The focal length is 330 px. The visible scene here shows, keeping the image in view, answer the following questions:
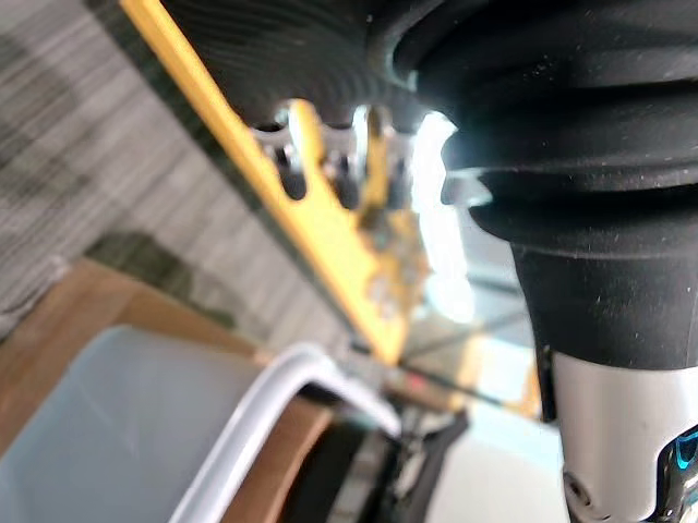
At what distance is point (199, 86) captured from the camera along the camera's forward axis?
42.6 centimetres

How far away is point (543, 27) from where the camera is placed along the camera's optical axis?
0.05m

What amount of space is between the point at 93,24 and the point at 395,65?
61.3 cm

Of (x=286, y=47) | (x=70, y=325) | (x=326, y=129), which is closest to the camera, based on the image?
(x=286, y=47)

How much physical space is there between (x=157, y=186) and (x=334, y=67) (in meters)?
0.61

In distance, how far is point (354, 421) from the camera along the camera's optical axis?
30.1cm

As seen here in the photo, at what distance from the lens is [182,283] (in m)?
0.65

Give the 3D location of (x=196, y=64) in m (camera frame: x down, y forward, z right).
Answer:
(-0.255, 0.402, -0.200)

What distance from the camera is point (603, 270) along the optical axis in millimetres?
67

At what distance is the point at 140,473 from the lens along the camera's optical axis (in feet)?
0.91

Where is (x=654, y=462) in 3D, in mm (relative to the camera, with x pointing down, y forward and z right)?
(45, 78, 70)

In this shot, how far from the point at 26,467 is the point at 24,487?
0.76 inches

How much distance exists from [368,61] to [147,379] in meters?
0.37

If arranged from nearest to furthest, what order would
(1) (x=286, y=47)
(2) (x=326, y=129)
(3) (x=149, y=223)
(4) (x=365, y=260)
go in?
(1) (x=286, y=47), (2) (x=326, y=129), (3) (x=149, y=223), (4) (x=365, y=260)

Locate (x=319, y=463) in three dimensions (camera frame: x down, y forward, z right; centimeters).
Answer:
(16.3, 28.3, -3.5)

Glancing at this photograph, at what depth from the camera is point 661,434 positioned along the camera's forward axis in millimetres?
76

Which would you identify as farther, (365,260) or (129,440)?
(365,260)

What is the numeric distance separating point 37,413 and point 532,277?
507 millimetres

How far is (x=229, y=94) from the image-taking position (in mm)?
82

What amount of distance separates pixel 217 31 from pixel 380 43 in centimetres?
3.4

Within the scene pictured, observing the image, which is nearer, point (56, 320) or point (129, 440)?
point (129, 440)

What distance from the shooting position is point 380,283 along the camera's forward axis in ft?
2.98

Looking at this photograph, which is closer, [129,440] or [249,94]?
[249,94]
